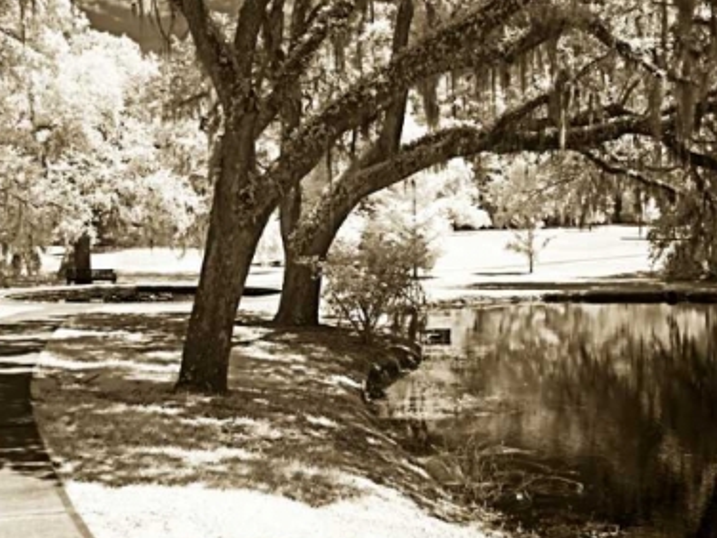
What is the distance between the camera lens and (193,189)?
113 feet

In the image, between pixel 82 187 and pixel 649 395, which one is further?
pixel 82 187

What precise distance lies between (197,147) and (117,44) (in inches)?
195

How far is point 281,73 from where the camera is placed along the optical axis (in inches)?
522

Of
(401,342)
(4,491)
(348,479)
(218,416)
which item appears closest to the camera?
(4,491)

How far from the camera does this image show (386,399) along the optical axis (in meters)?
17.5

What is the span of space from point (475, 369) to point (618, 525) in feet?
35.1

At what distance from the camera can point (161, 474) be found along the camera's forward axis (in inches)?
359

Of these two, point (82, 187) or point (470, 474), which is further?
point (82, 187)

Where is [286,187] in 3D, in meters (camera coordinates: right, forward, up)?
(-0.91, 13.29, 1.05)

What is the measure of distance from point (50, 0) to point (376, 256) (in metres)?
8.05

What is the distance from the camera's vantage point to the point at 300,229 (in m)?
18.8

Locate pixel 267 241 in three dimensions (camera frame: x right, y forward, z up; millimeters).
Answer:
(-3892, 44808, 1217)

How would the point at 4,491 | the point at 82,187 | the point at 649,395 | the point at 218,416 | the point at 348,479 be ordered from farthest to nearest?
the point at 82,187 > the point at 649,395 > the point at 218,416 > the point at 348,479 > the point at 4,491

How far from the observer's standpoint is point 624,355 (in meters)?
24.1

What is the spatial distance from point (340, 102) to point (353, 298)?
331 inches

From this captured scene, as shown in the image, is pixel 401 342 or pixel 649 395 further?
pixel 401 342

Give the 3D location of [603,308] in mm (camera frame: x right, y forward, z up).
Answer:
(8398, 35228, -1329)

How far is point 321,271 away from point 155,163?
14148mm

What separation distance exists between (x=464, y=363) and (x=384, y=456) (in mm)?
10273

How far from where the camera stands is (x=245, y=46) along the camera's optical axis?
1343cm

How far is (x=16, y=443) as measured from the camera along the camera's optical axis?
9.82 m

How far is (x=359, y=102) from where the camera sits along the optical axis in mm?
13062
